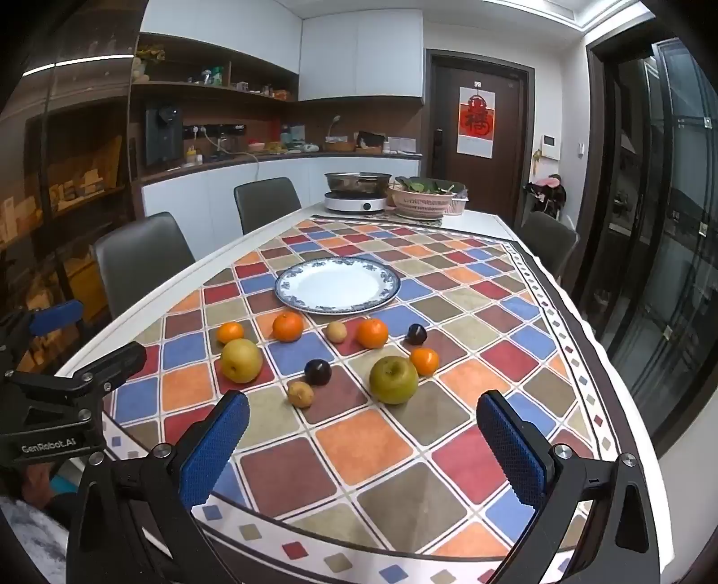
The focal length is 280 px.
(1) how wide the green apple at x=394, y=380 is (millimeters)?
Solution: Something like 47 millimeters.
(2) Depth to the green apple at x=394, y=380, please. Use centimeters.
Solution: Roughly 25.0 centimeters.
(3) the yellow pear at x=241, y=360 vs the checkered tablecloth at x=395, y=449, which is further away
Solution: The yellow pear, by depth.
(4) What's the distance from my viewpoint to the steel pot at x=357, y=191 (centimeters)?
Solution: Estimated at 96.0 centimeters.
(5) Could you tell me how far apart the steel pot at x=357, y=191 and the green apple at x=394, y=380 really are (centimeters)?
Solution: Roughly 87.1 centimeters in a straight line.
